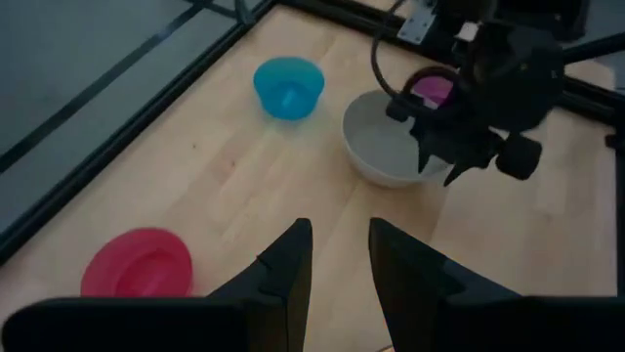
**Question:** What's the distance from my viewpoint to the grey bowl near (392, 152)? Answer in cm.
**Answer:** Around 51.3 cm.

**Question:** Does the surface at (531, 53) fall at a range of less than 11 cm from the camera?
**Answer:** No.

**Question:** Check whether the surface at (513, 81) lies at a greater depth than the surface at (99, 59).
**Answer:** No.

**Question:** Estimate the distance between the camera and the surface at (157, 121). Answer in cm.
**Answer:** Around 51.8 cm.

